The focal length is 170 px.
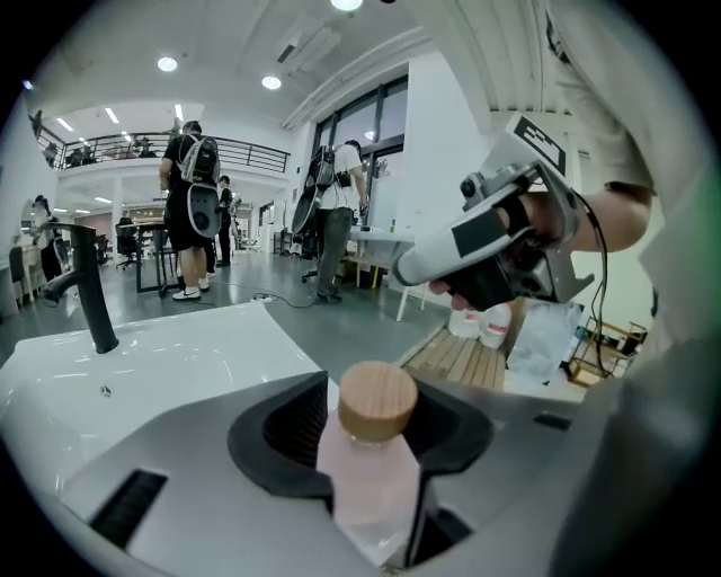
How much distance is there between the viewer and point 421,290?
2.333 metres

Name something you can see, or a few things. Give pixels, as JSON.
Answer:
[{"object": "bottle", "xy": [371, 475]}, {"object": "hall", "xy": [190, 203]}]

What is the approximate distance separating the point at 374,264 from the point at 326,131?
5085 mm

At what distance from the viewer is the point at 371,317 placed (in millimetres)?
1569

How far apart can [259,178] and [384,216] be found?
4.399m

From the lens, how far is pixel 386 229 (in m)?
3.266

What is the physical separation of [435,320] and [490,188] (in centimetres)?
172.1

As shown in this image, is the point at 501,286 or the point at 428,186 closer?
the point at 501,286

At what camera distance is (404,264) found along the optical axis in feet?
0.382

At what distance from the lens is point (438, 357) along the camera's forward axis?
1.202 meters

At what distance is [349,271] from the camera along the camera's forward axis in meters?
2.792

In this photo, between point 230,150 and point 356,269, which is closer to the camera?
point 356,269

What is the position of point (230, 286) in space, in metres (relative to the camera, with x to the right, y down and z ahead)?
(-1.600, -0.020, 1.824)

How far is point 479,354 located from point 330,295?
5.297 ft

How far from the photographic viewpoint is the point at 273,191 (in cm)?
527.9

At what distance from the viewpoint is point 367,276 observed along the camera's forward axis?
2554mm

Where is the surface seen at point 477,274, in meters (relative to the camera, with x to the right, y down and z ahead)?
(0.102, -0.012, 0.131)

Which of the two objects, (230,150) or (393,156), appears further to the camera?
(230,150)
